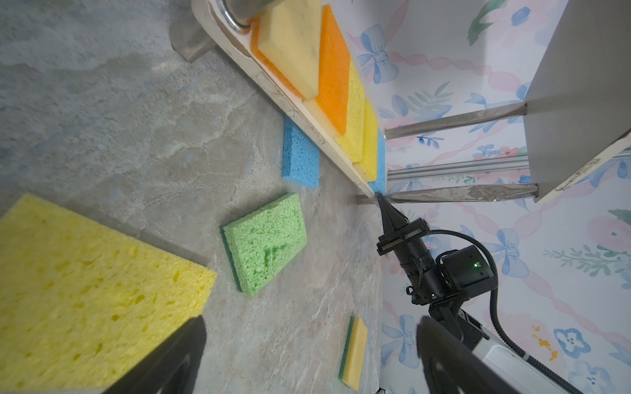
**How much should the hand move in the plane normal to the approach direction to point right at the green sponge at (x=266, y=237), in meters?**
Shift 0.045 meters left and 0.052 meters down.

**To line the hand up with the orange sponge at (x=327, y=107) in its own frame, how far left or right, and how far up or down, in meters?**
It's 0.021 meters right and 0.067 meters up.

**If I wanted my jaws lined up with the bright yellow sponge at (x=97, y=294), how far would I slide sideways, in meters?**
0.120 meters left, approximately.

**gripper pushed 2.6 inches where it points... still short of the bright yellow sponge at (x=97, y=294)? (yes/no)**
No

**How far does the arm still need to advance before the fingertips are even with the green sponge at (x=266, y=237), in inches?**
Still 5.5 inches.

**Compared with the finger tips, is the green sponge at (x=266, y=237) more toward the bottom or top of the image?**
The green sponge at (x=266, y=237) is nearer the top of the image than the finger tips.

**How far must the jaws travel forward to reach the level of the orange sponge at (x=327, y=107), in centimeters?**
It's 19.0 centimeters.

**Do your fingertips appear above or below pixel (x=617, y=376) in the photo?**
The fingertips appear above pixel (x=617, y=376) in the photo.

